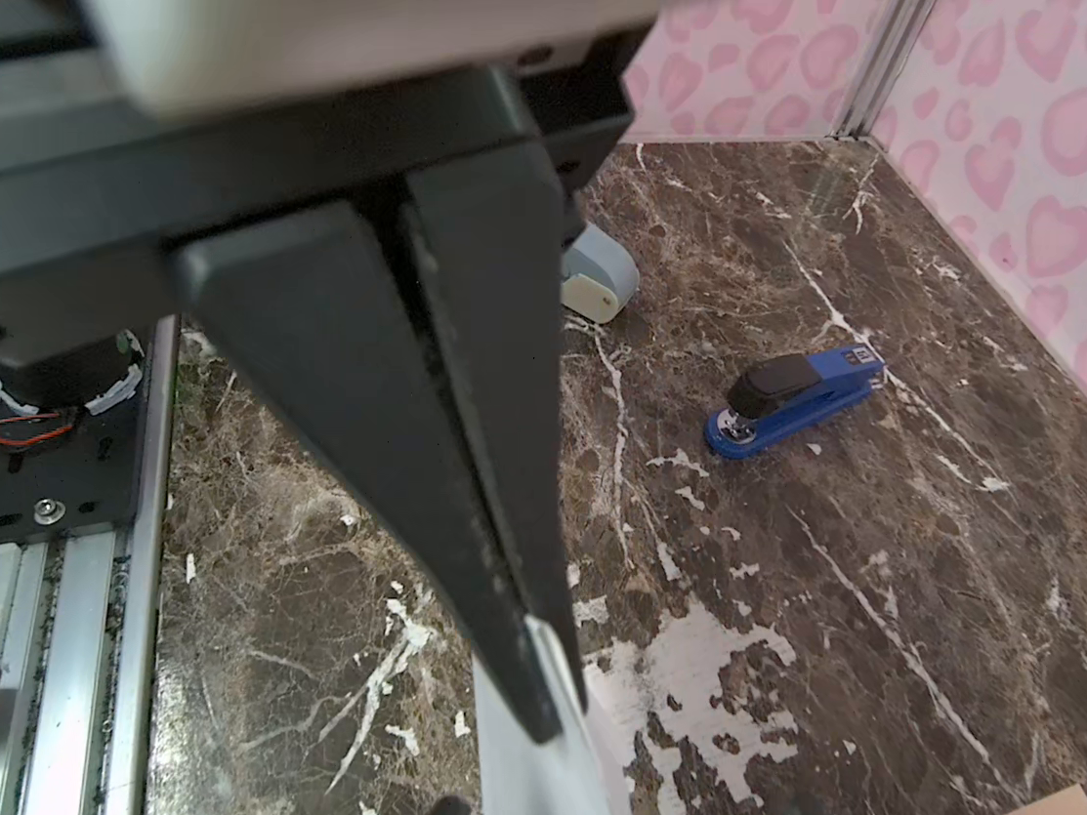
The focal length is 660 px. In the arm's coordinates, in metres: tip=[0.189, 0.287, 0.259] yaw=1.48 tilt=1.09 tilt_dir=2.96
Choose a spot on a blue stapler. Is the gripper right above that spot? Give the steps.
Blue stapler: pixel (793, 389)
Spot straight below the gripper: (607, 778)
Offset right in the image ≈ 0.160 m
Offset up in the image ≈ 0.241 m
Image right, in the arm's axes = (cos(yaw), sin(yaw)) = (cos(1.48), sin(1.48)) = (0.091, 0.996)
Image up, in the arm's axes = (-sin(yaw), cos(yaw)) = (-0.996, 0.091)
Move = offset right * image right + offset up * image up = 0.160 * (0.091, 0.996) + 0.241 * (-0.996, 0.091) = (-0.225, 0.181) m
New position = tip + move = (0.189, 0.287) + (-0.225, 0.181) = (-0.036, 0.468) m
Length of the move = sqrt((-0.225)^2 + 0.181^2) = 0.289 m
Lined up (within 0.02 m)? 0.289 >= 0.02, so no
